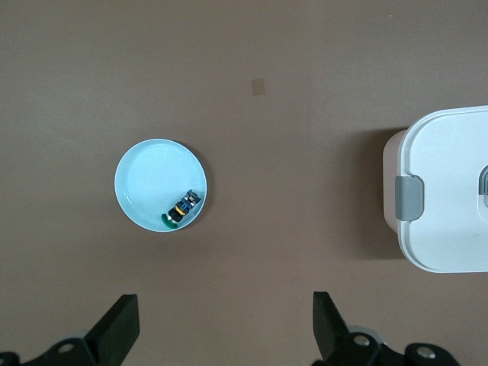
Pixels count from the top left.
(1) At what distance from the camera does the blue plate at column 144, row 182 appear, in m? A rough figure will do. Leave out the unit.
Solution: 0.60
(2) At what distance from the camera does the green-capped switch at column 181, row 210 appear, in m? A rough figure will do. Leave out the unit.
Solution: 0.56
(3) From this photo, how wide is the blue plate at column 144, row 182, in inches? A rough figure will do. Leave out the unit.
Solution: 7
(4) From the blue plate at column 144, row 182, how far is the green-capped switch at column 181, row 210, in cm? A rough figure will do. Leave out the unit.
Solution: 10
